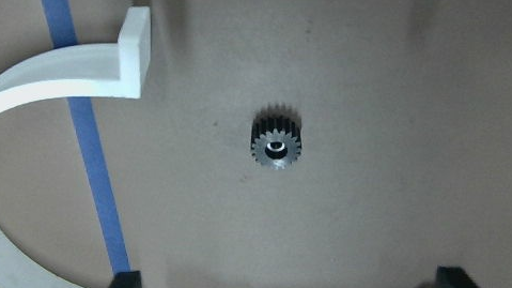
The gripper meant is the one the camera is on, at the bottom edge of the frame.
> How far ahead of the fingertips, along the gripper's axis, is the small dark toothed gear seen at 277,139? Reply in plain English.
Counting only the direction the gripper points, the small dark toothed gear seen at 277,139 is ahead of the jaw tips by 48 mm.
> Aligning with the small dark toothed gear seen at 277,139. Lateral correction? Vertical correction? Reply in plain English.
In the wrist camera view, aligning the jaws with the small dark toothed gear seen at 277,139 takes a move of 1 mm to the left and 38 mm up.
